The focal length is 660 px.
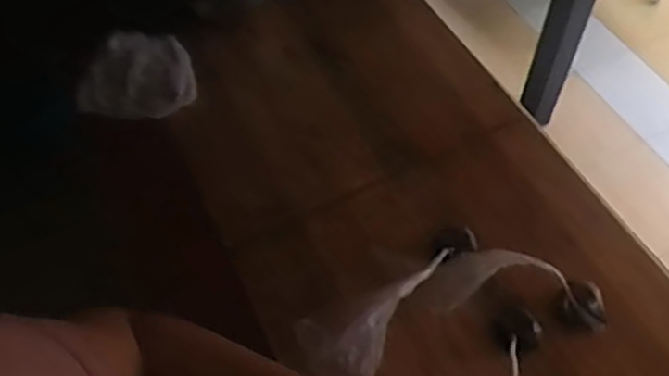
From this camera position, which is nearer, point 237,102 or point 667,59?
point 237,102

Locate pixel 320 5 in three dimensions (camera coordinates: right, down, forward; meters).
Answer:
(-0.019, -0.239, 0.861)

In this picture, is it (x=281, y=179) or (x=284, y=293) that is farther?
(x=281, y=179)

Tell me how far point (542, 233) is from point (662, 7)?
1640 millimetres

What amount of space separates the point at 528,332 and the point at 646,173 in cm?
119.8

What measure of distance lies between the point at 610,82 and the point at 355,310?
4.463ft

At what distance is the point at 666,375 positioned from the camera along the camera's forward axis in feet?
2.079

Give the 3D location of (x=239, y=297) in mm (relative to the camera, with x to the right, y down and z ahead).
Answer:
(-94, 109, 654)

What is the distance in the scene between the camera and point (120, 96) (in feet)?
2.669

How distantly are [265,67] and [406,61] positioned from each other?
184mm

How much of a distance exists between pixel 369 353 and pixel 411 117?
0.390 m

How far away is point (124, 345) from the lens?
39.8cm

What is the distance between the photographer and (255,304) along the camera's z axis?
667mm

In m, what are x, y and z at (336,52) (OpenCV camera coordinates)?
(0.003, -0.178, 0.866)

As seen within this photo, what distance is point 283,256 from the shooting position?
70.4cm

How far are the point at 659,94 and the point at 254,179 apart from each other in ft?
4.230

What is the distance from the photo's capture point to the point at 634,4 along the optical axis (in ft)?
6.641

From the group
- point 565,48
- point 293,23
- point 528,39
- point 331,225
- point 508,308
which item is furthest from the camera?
point 528,39

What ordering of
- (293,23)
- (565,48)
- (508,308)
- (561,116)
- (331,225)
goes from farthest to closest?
(561,116), (565,48), (293,23), (331,225), (508,308)

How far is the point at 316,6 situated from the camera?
2.823 ft

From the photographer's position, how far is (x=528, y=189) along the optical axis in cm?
74.7

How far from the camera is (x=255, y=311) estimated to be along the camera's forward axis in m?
0.665

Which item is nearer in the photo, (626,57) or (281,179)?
(281,179)
